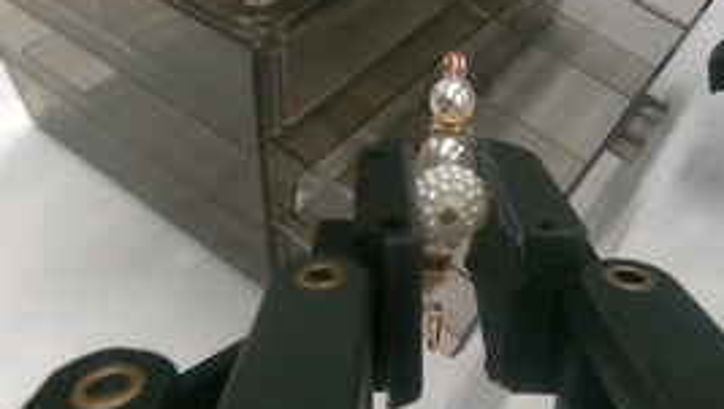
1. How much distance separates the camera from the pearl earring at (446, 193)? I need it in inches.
About 3.9 inches.
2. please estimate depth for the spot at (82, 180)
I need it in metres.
About 0.236 metres.
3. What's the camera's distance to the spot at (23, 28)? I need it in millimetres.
About 199 millimetres.
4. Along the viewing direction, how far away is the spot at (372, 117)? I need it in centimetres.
About 20.0 centimetres.
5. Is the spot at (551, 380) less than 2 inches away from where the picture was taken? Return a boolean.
False
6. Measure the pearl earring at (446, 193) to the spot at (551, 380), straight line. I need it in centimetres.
About 3.5 centimetres.
